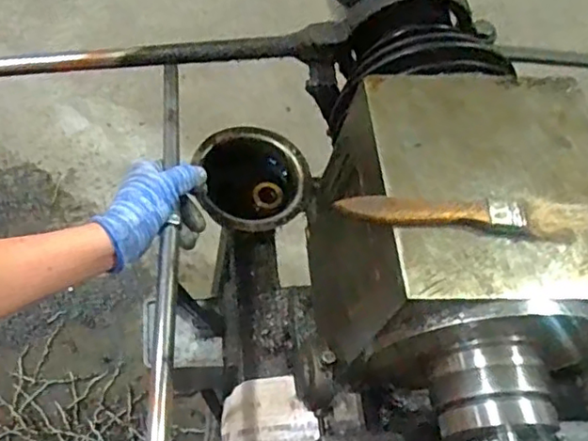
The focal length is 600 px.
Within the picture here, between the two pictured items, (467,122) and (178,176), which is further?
(178,176)

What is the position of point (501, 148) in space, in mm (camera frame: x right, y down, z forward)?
(134, -47, 436)

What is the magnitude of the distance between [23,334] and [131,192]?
93.8cm

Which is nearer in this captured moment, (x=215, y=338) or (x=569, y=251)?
(x=569, y=251)

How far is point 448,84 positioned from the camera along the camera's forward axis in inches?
17.97

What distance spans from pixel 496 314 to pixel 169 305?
9.55 inches

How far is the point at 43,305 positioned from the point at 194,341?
0.780 m

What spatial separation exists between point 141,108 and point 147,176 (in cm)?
134.4

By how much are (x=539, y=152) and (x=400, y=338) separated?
0.515ft

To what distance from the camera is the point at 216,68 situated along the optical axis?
5.763ft

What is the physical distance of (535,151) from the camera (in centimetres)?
43.9

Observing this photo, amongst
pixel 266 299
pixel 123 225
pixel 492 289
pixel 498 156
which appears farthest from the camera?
pixel 266 299

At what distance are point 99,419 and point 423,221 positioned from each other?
1.053 m

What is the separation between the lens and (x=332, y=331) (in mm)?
500

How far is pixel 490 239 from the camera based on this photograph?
0.390 meters

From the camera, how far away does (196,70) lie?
68.87 inches

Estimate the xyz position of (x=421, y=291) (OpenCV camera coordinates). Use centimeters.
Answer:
(7.1, 4.2, 36.4)

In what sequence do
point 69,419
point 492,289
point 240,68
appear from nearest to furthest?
point 492,289 → point 69,419 → point 240,68

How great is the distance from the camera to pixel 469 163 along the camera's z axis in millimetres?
422

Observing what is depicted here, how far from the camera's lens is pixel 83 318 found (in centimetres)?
133.3

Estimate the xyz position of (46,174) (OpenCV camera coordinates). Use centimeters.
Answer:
(-66.1, -12.5, 152.9)

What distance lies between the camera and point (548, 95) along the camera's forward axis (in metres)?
0.464

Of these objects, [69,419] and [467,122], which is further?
[69,419]
